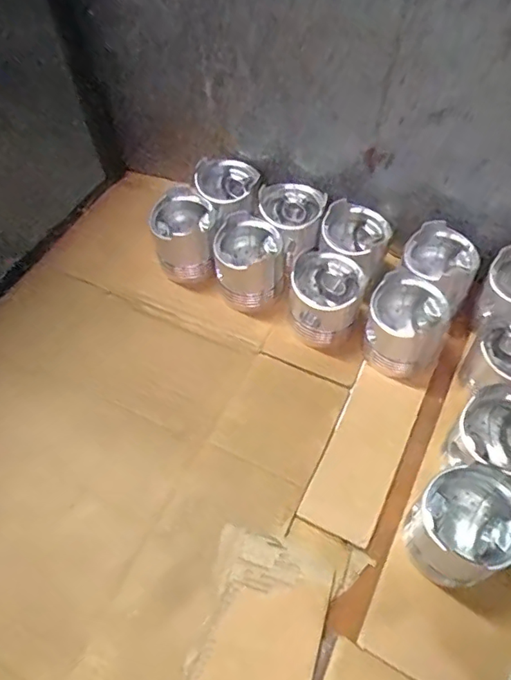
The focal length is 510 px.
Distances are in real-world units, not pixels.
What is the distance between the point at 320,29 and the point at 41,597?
0.619 m

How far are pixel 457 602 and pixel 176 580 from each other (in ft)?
0.844

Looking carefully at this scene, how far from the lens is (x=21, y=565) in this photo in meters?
0.487

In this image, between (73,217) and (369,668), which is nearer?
(369,668)

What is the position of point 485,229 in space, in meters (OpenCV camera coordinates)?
(0.278, -0.134, 0.621)

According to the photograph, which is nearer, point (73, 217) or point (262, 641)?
point (262, 641)

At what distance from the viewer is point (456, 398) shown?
0.586m

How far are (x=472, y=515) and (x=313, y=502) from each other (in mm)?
151

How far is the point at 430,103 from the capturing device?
0.534 meters

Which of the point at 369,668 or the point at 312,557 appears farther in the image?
the point at 312,557

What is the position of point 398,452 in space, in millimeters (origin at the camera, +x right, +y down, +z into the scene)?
(153, 121, 553)

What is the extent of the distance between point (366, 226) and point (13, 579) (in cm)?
54.8

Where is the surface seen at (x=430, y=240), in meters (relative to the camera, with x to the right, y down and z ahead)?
(0.213, -0.122, 0.627)

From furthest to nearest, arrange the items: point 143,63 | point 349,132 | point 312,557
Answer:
point 143,63 → point 349,132 → point 312,557

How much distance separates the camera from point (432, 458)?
0.545 meters

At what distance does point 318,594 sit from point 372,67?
0.526 meters

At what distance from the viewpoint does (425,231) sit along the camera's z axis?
622mm

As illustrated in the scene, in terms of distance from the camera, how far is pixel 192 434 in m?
0.567

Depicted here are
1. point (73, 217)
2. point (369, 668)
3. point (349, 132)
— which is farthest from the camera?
point (73, 217)

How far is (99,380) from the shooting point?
2.022 feet

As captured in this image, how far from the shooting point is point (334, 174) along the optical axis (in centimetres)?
66.8

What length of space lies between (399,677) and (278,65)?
0.631 meters

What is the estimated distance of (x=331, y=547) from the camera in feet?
1.629
